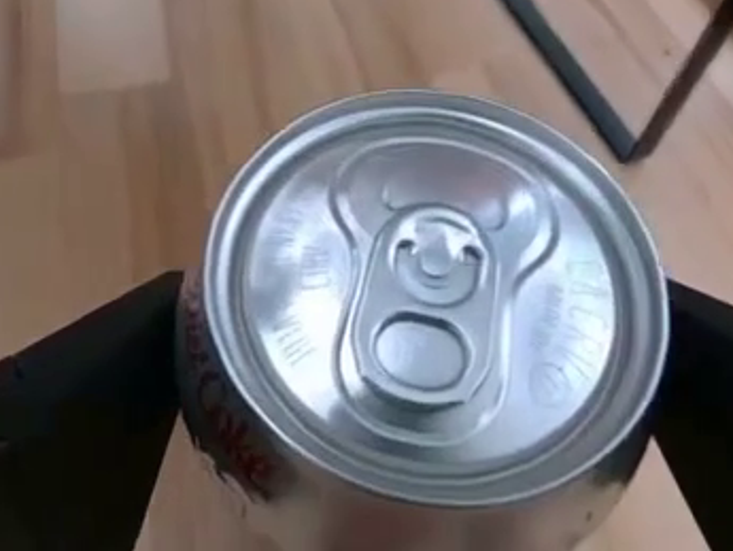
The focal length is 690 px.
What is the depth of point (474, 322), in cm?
8.4
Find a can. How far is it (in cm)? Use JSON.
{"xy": [425, 303], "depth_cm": 8.5}
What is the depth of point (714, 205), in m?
0.240
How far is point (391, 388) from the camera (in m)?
0.078
